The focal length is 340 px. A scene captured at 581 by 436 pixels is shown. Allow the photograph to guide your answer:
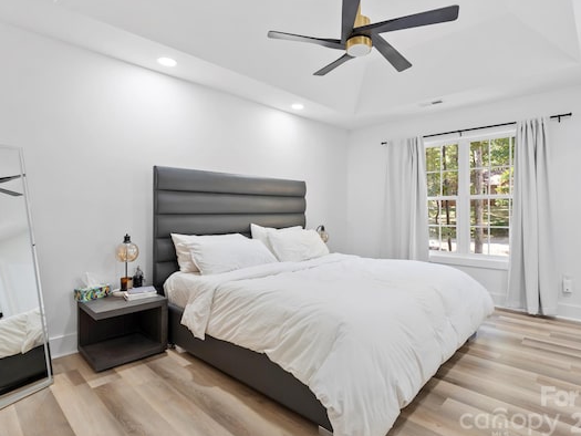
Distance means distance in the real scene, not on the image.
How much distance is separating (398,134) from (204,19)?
3.14 meters

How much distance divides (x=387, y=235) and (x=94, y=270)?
3.64 m

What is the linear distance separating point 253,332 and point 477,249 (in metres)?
3.47

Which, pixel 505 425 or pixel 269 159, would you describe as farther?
pixel 269 159

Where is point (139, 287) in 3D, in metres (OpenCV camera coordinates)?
(-1.29, 0.59, 2.95)

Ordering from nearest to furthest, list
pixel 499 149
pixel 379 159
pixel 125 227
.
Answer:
pixel 125 227
pixel 499 149
pixel 379 159

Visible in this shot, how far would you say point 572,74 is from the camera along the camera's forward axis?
3237 millimetres

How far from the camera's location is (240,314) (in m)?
2.21

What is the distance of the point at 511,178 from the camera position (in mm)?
4020

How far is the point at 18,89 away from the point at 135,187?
1.07m

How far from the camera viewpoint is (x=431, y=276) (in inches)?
105

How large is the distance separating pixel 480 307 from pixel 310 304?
1760mm

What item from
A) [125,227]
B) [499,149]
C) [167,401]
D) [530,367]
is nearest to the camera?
[167,401]

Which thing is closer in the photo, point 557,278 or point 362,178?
point 557,278

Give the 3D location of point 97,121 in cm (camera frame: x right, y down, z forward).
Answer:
(-163, -82, 290)

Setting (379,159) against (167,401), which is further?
(379,159)

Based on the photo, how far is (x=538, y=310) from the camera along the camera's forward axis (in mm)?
3627

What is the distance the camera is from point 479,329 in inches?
128

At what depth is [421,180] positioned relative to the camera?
4550mm

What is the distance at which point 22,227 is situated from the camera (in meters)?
2.42

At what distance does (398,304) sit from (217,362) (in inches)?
52.7

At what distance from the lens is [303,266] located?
3.14 metres

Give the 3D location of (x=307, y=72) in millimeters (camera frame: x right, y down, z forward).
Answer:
(186, -1593, 3674)
